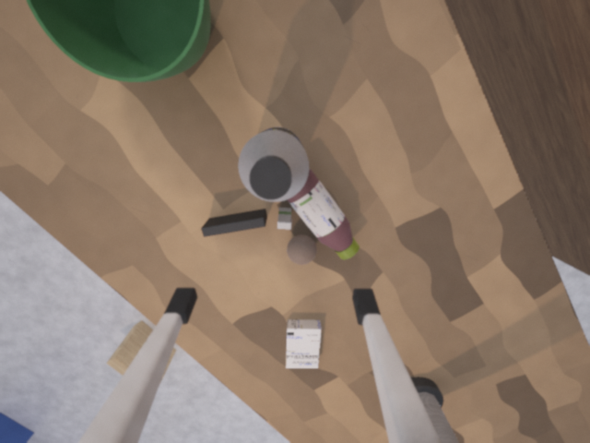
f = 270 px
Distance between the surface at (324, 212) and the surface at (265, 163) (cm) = 15
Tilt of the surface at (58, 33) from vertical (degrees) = 6
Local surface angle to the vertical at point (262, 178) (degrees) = 90
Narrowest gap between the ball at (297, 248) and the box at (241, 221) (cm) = 4
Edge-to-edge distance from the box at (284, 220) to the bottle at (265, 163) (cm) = 4
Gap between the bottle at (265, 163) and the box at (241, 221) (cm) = 4
